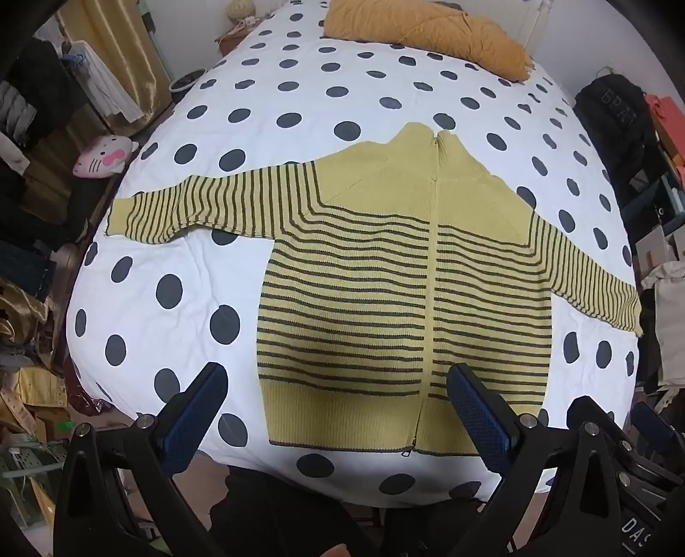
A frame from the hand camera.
Pixel (418, 393) vs pixel (236, 97), which is nearer the lens? Answer: pixel (418, 393)
Which object lies further away from the lens, pixel (528, 262) or pixel (375, 129)? Answer: pixel (375, 129)
Report the point-to-point distance between pixel (418, 393) and pixel (236, 97). Use cm. Leave out the unit. Answer: 88.3
